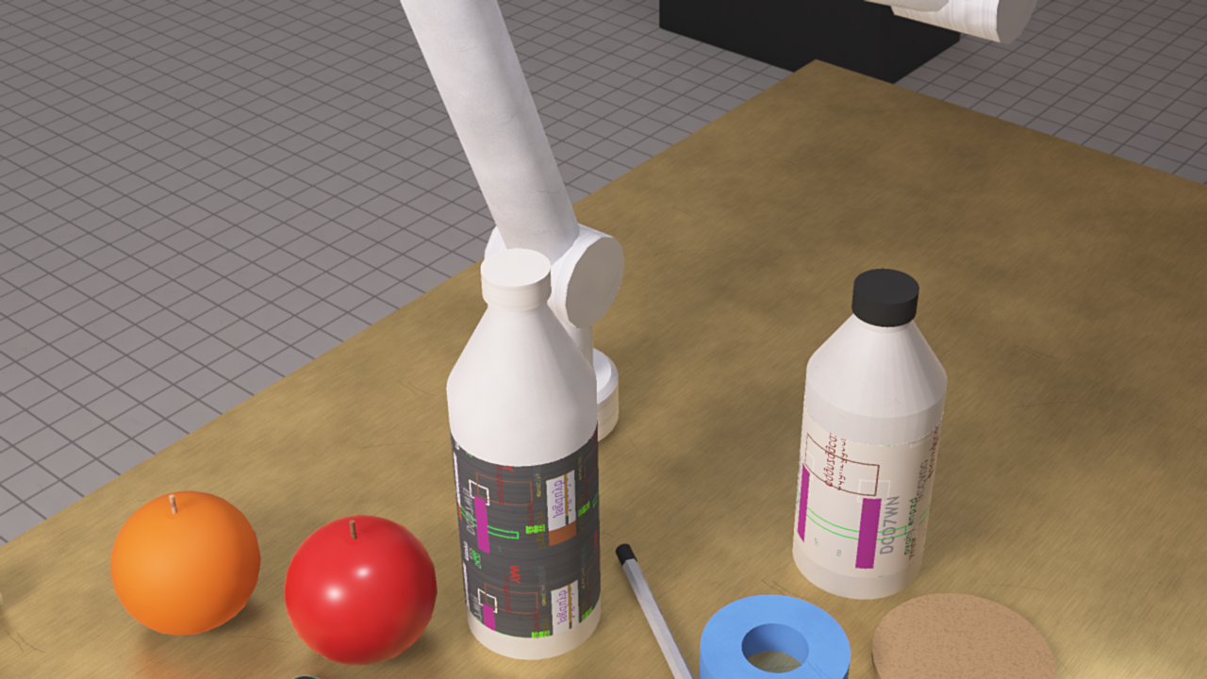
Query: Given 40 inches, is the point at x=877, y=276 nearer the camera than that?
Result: Yes.
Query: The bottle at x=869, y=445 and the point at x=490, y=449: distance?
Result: Straight line: 7.1 inches.
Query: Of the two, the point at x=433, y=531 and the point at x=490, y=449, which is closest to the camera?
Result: The point at x=490, y=449 is in front.
